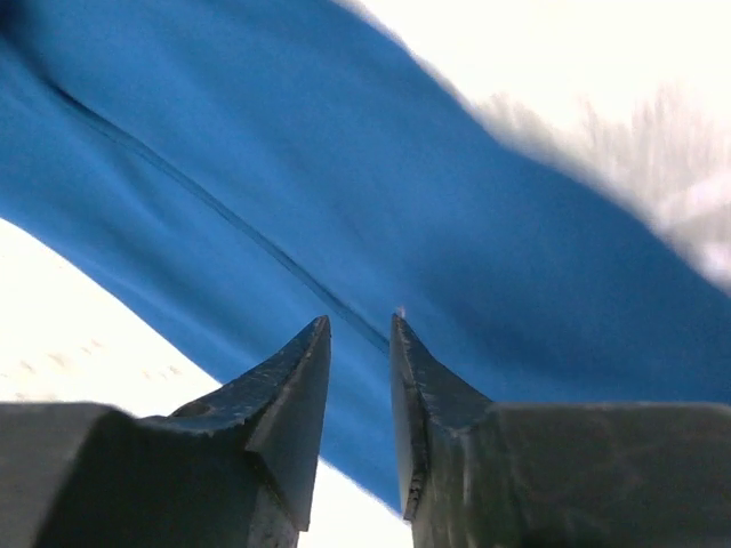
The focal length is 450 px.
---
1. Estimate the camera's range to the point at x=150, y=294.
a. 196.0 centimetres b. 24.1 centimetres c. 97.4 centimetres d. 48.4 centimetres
b
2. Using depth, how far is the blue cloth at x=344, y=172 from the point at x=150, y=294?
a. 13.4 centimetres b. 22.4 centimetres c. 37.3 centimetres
a
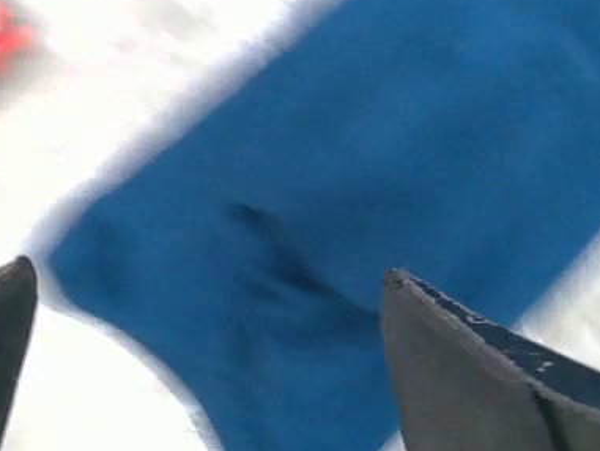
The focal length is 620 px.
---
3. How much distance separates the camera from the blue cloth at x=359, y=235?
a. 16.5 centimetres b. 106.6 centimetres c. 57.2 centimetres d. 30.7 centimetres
d
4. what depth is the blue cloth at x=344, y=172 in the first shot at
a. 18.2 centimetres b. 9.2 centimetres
a
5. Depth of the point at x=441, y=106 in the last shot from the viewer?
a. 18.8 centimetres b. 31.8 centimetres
b
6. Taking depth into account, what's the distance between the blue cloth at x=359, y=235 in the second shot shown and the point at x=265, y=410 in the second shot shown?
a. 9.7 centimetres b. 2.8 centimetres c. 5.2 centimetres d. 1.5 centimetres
a
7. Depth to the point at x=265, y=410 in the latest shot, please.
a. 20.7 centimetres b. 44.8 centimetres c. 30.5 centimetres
c
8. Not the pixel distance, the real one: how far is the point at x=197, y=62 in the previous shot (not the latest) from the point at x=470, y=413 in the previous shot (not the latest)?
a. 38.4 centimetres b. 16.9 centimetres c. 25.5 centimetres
b
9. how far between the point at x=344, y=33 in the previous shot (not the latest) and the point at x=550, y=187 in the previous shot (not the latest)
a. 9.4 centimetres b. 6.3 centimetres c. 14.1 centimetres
a
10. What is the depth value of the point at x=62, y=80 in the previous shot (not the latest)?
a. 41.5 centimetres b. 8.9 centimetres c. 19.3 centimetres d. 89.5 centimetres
c
